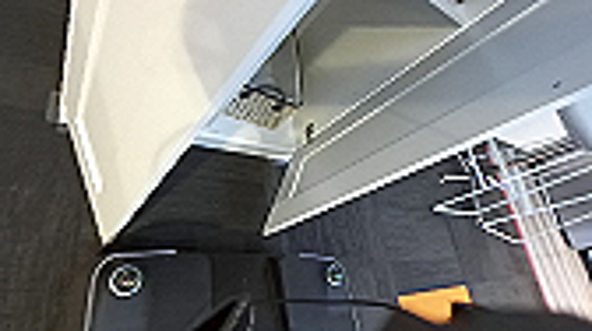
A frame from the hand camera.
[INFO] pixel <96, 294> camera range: 22.0 inches
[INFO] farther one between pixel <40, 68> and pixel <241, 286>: pixel <40, 68>
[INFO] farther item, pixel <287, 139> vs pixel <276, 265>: pixel <287, 139>
